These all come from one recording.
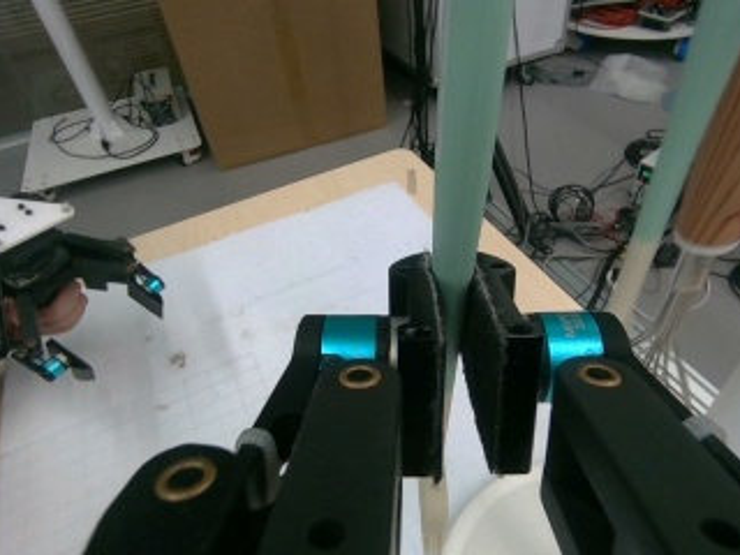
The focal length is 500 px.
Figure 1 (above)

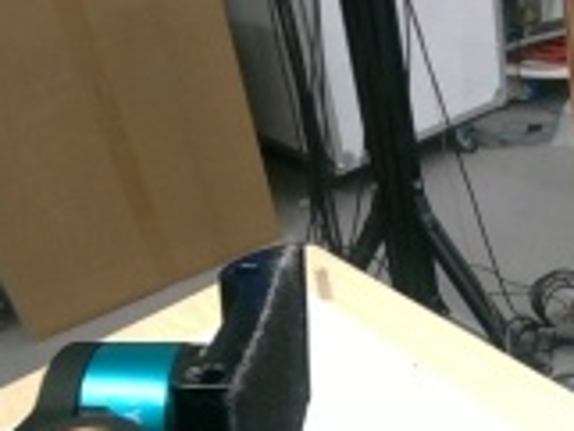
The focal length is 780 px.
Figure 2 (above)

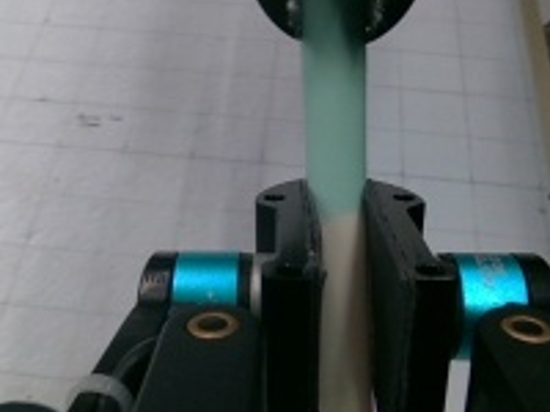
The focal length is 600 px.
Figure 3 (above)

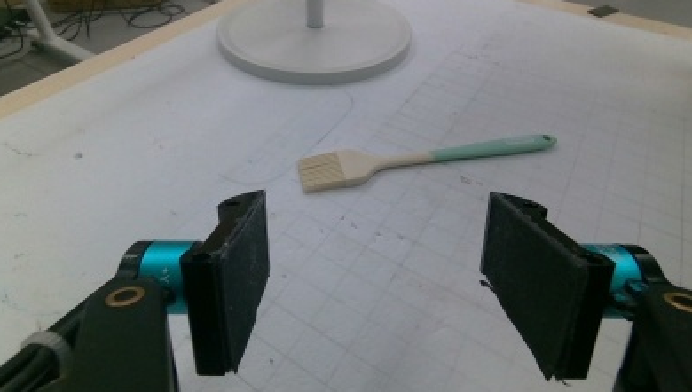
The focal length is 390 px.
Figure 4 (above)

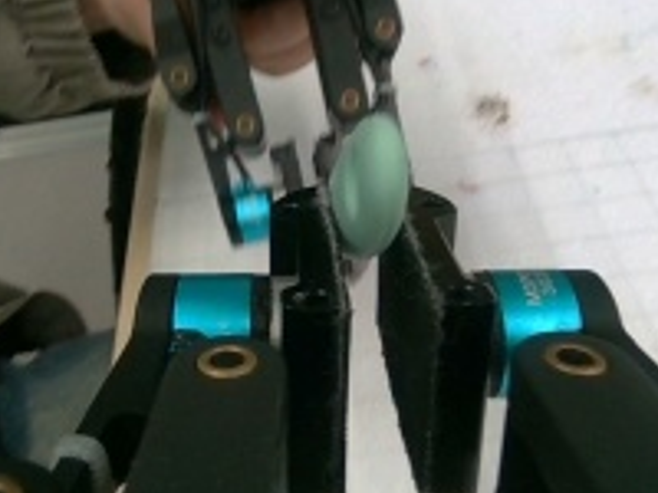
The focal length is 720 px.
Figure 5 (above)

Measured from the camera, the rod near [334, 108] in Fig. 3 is 0.1 metres away.
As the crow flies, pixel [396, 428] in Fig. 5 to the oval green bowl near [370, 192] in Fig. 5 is 0.2 metres.
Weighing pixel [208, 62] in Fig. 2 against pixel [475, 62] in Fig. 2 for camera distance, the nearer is pixel [208, 62] in Fig. 2.
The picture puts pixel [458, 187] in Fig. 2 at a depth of 2.4 metres.
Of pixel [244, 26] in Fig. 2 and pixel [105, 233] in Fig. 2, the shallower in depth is pixel [105, 233] in Fig. 2.
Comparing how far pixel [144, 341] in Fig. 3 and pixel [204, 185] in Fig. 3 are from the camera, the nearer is pixel [144, 341] in Fig. 3.
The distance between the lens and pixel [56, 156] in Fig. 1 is 2.1 metres.
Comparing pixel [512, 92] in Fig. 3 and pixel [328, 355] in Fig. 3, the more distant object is pixel [512, 92] in Fig. 3.
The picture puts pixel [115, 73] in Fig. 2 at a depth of 2.0 metres.
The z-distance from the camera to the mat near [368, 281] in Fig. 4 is 0.2 metres.
